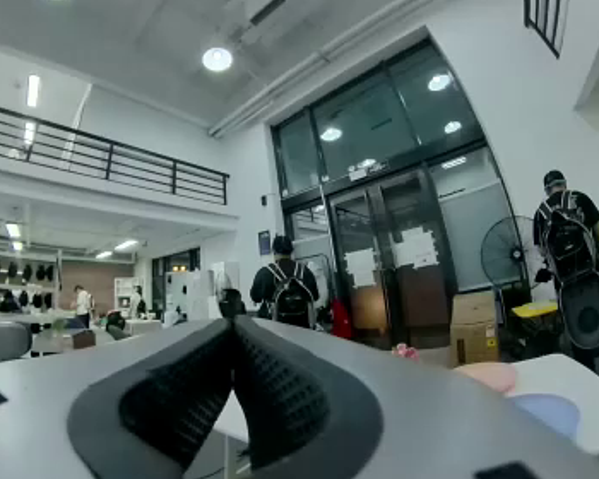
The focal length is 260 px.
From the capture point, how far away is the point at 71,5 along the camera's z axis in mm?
2433

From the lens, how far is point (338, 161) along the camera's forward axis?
16.152 feet

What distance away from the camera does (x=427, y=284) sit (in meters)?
3.912

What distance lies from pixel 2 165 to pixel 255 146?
4905 millimetres

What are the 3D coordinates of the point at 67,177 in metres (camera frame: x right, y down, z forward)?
(-3.292, -0.793, 2.691)

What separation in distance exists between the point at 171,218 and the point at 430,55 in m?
5.586

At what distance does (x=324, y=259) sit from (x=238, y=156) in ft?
10.819

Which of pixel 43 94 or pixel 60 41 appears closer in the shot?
pixel 60 41

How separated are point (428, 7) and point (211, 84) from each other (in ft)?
17.058

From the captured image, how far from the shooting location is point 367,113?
4.580m

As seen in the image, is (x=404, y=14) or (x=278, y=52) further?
(x=278, y=52)

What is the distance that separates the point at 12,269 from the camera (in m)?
2.568

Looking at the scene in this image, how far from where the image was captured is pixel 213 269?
5.599 m

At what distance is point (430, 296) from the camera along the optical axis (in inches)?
152.66

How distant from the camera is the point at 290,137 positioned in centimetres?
561.2

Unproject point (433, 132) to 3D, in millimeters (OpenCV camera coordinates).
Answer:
(2234, -1619, 3900)
